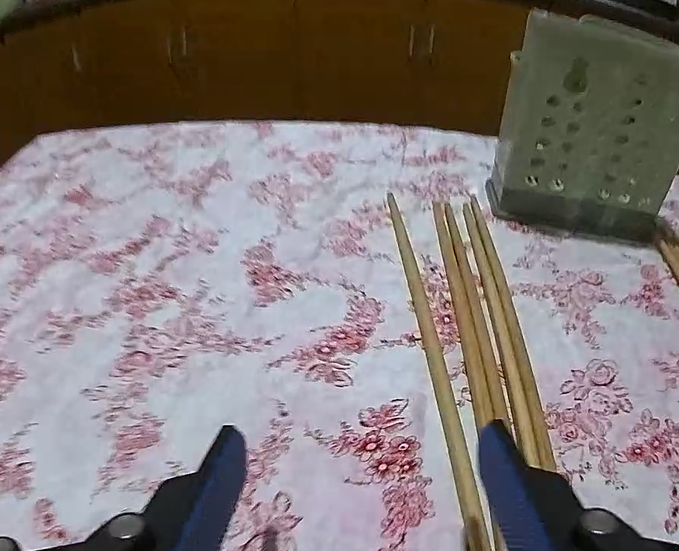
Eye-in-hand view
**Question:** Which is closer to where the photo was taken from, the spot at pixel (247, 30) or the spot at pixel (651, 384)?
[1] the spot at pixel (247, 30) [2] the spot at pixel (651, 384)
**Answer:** [2] the spot at pixel (651, 384)

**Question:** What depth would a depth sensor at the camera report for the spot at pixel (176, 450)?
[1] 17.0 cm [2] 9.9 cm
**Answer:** [1] 17.0 cm

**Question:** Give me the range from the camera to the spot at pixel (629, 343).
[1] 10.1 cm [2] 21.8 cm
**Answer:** [2] 21.8 cm

